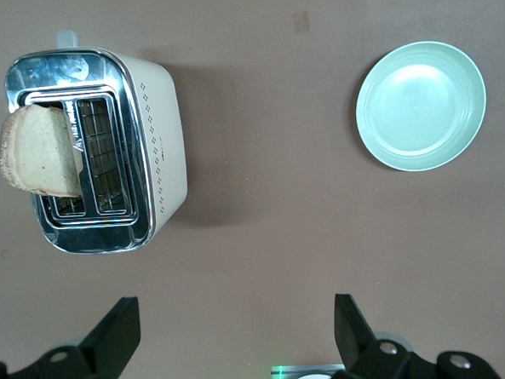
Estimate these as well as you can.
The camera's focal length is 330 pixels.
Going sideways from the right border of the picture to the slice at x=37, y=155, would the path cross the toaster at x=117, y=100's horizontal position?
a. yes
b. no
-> a
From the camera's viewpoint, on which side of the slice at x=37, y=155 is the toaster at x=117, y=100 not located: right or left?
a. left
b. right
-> a
